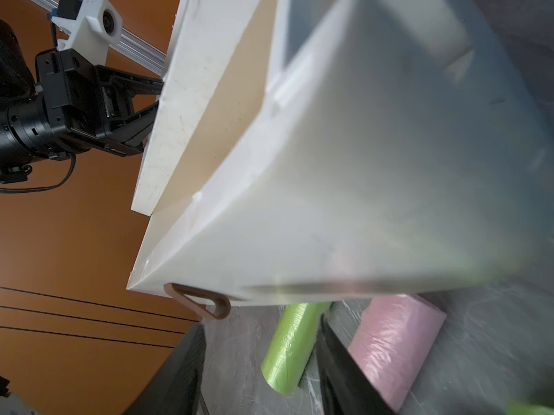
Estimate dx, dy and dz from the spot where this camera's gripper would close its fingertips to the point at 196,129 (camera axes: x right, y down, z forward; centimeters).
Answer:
(-3.6, -8.8, 2.5)

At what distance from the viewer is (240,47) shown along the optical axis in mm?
83

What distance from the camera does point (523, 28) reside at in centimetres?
22.9

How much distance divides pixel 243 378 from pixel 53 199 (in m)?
0.561

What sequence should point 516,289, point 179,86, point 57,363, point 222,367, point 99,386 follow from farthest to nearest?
point 99,386
point 57,363
point 222,367
point 516,289
point 179,86

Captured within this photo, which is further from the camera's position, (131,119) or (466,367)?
(131,119)

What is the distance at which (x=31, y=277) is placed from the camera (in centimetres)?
48.6

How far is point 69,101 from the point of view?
188 millimetres

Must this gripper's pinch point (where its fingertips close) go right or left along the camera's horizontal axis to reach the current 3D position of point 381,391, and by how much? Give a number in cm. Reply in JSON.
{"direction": "right", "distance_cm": 8.8}

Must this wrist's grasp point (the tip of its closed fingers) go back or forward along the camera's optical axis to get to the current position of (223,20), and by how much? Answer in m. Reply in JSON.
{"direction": "back", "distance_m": 0.020}

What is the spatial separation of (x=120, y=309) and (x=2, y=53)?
55.9 cm

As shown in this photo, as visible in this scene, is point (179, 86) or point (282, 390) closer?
point (179, 86)

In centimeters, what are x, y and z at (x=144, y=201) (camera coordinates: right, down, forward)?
(-12.1, -0.5, 20.2)

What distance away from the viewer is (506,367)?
0.170 m

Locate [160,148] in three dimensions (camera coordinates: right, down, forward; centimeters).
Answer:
(-7.1, -3.3, 13.4)

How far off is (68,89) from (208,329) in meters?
0.554

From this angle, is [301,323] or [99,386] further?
[99,386]

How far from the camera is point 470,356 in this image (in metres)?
0.186

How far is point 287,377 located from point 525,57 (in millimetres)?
377

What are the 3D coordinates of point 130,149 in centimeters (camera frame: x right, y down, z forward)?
(-16.2, -6.0, 24.3)

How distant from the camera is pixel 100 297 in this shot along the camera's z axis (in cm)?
55.5

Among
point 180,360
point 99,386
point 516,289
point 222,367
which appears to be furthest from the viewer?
point 99,386

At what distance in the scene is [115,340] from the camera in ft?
1.883

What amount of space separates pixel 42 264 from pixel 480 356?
2.481 feet

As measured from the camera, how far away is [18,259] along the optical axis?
475mm

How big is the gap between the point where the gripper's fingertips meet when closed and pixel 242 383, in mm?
386

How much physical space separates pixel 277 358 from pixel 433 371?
0.160 meters
